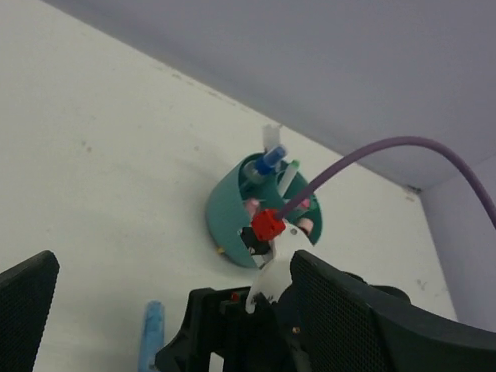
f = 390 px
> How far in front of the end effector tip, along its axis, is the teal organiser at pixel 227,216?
25.1 cm
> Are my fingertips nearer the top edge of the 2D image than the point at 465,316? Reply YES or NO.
YES
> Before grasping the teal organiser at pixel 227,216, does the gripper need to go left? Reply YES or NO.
NO
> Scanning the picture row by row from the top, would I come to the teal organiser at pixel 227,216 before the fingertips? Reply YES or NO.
YES
